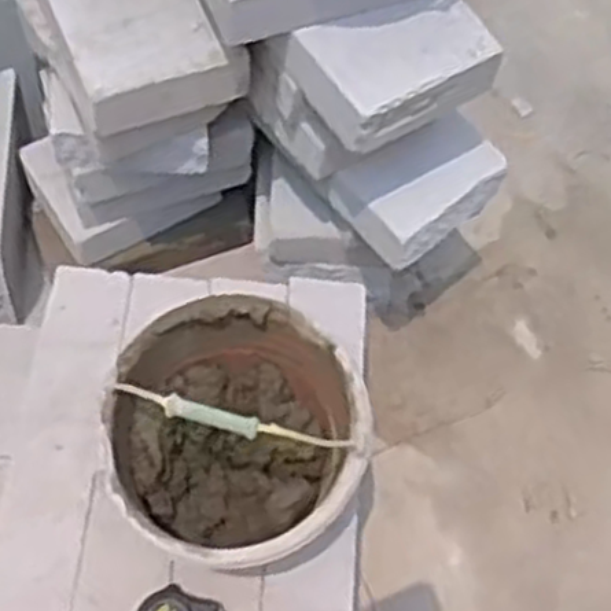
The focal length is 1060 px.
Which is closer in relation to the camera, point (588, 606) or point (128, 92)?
point (128, 92)

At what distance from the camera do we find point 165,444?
1.099 m

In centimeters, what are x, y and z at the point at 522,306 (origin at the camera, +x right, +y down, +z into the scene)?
(32.9, 0.2, 162.1)

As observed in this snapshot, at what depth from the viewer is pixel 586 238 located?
166.6cm

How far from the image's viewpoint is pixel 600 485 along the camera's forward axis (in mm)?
1514

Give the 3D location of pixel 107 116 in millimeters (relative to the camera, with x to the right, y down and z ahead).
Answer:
(-221, -212, 1170)

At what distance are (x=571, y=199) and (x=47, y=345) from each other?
874 mm

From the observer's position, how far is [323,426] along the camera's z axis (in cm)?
112.2

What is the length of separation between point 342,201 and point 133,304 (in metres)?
0.292

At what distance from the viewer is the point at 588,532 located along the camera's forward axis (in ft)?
4.879

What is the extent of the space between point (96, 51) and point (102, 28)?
3.8cm

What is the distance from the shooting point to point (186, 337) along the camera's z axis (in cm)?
109.4

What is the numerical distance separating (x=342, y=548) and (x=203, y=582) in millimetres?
151

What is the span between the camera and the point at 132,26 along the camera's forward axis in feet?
3.918

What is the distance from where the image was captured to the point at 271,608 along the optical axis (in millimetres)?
1114

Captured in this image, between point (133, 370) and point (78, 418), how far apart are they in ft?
0.678

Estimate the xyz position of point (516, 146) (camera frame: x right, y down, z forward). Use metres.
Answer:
(0.341, -0.257, 1.712)

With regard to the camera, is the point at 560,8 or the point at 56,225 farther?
the point at 560,8

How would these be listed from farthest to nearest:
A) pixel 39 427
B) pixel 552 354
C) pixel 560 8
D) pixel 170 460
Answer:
pixel 560 8, pixel 552 354, pixel 39 427, pixel 170 460

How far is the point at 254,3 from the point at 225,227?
0.531m

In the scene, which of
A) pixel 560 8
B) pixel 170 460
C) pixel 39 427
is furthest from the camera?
pixel 560 8

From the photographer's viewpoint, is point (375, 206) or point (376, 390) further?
point (376, 390)

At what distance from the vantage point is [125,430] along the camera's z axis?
3.519ft
